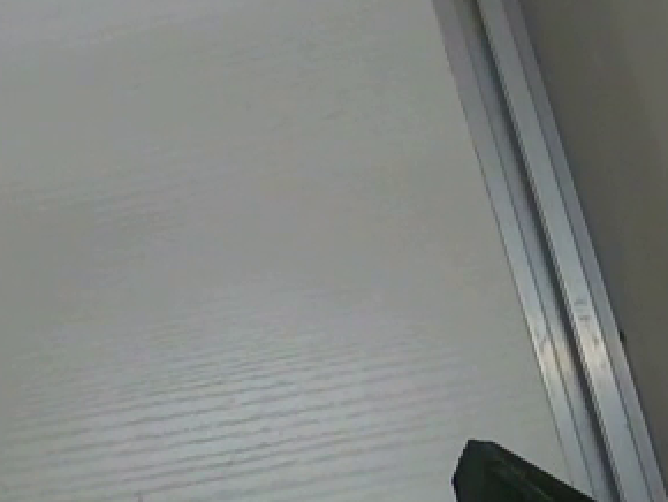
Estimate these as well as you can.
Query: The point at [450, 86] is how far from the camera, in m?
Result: 0.347 m.
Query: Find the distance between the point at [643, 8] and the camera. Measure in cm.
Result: Maybe 33.3 cm.
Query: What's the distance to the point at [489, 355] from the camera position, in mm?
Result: Roughly 312 mm.
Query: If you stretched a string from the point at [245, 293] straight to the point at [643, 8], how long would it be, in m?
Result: 0.167 m
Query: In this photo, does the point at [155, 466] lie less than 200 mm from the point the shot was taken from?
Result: no
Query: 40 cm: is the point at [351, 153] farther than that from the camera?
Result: no
